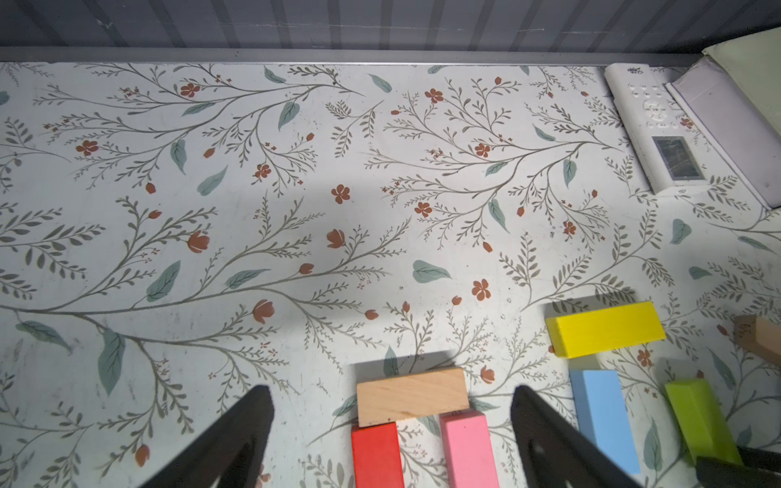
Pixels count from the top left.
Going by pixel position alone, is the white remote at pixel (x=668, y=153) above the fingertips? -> yes
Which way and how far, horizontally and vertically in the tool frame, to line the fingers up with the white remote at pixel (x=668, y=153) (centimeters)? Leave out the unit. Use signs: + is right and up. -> [28.2, 3.8]
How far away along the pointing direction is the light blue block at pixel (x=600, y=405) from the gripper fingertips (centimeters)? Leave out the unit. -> 6.3
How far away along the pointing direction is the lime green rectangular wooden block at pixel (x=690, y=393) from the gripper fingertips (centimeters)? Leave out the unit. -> 6.8
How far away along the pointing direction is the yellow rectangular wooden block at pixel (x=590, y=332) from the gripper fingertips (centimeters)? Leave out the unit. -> 9.7
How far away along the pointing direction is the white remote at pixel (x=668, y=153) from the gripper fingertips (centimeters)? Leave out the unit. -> 22.3
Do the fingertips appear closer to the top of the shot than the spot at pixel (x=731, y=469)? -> yes
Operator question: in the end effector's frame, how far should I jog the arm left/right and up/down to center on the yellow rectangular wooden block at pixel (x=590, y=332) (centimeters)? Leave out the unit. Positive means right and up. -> [15.5, -6.6]
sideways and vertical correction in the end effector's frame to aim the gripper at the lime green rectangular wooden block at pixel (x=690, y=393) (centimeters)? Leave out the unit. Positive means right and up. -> [21.8, -9.3]
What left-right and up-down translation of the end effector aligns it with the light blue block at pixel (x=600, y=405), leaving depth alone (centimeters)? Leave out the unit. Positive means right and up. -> [15.0, -9.7]
